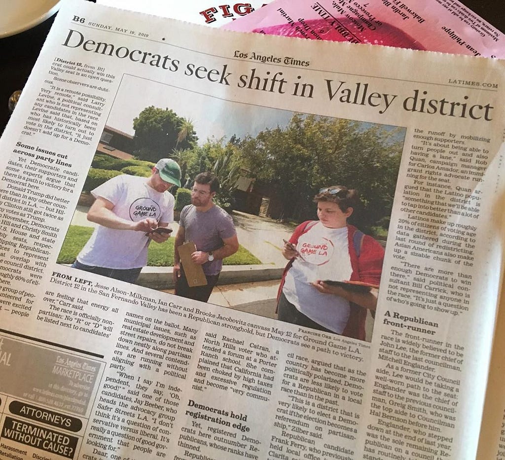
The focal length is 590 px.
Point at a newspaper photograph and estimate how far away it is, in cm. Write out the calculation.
Position in the image: (236, 201)
Opposite edges: (87, 179), (387, 219)
Size in pixels = sqrt((387 - 87)^2 + (219 - 179)^2) = 303 px
Physical size ≈ 18.0 cm
Depth = focal length * physical size / size in pixels = 590 * 18.0 / 303 = 35.0 cm
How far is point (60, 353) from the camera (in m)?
0.325
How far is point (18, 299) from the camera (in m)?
0.331
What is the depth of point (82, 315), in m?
0.330
